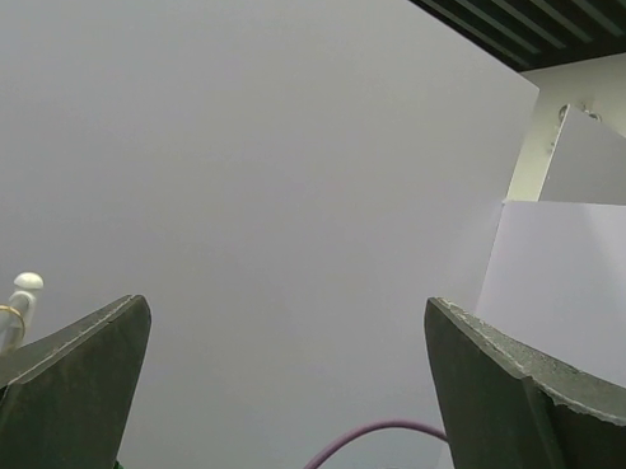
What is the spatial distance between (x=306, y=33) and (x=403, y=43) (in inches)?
8.50

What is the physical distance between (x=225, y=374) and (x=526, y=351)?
80.1cm

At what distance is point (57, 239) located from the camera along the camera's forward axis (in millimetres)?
701

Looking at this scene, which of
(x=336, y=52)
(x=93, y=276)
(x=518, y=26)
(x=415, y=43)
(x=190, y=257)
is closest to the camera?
(x=93, y=276)

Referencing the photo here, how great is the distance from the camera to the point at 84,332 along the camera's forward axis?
0.108 m

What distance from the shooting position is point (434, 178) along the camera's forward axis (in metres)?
1.030

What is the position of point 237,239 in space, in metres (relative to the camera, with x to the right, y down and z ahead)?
(-0.127, 0.008, 0.832)

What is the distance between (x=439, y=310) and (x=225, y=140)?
715mm

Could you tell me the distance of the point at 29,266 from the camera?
27.05 inches

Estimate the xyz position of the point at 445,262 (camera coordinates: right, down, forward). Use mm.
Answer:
(287, 60, 1074)

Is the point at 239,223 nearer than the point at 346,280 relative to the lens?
Yes

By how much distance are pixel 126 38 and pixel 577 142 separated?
106.3cm

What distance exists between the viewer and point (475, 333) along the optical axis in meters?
0.110

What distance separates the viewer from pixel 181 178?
30.55 inches

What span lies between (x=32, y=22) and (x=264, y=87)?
1.125 feet

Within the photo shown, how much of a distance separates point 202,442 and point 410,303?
0.483 meters

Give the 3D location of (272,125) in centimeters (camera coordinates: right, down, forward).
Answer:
(-6.8, -18.6, 84.0)

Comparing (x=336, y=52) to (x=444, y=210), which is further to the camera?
(x=444, y=210)

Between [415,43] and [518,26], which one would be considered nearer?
[415,43]

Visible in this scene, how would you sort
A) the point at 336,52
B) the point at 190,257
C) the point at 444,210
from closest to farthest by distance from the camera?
the point at 190,257, the point at 336,52, the point at 444,210

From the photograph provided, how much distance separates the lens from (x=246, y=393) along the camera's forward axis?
2.861ft

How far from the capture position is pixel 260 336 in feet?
2.863

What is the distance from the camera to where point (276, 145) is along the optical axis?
33.40 inches
